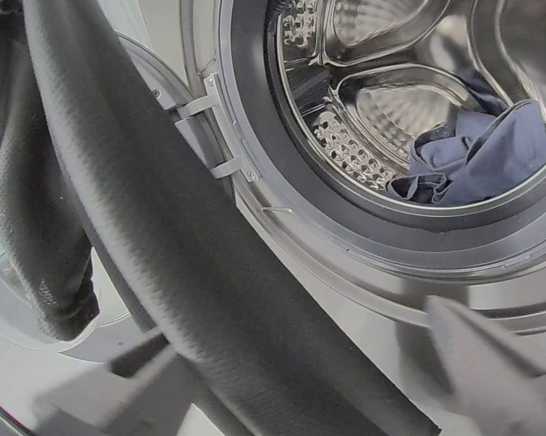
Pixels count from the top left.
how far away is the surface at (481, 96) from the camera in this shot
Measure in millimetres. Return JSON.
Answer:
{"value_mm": 298}
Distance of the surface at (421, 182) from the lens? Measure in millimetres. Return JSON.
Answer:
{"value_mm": 295}
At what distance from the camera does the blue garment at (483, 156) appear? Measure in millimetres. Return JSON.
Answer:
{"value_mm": 218}
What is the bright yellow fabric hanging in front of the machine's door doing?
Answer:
The hanging fabric is dark grey, not yellow.
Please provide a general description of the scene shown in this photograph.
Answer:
The photograph shows an open front-loading washing machine with a shiny metal drum that holds a crumpled blue fabric item. A long piece of dark grey fabric hangs across the left and centre of the view, in front of the open door. The tips of a gripper are visible near the lower edge.
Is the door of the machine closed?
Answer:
No, the door is open.
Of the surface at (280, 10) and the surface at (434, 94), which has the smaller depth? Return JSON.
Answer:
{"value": "surface at (280, 10)"}
